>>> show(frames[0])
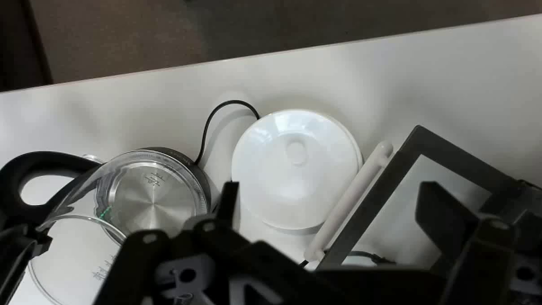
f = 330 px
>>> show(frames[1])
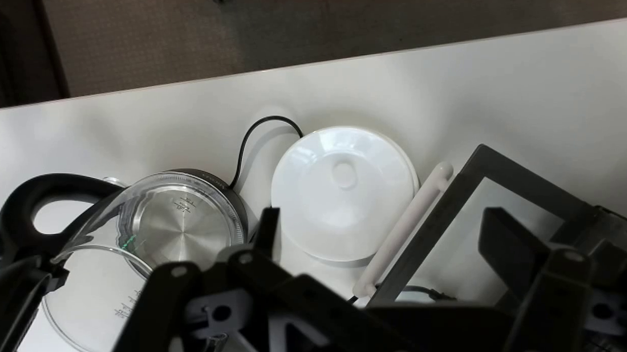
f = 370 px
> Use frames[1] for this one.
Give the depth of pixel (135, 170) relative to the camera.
~48.8 cm
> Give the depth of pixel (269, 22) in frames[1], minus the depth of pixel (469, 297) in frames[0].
107.7 cm
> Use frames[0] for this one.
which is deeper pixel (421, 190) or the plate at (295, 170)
The plate at (295, 170)
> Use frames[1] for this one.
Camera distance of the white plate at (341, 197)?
~46.2 cm
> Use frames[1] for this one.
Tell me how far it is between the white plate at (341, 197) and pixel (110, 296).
~26.6 cm
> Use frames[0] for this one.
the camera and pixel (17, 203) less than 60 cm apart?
Yes
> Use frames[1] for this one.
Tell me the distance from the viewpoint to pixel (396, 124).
~44.0 cm
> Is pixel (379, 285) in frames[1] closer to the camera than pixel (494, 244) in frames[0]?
No
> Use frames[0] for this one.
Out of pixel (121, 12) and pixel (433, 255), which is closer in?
Pixel (433, 255)
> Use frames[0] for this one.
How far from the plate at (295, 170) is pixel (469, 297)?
~38.7 cm
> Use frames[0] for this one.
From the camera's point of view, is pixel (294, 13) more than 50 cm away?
Yes
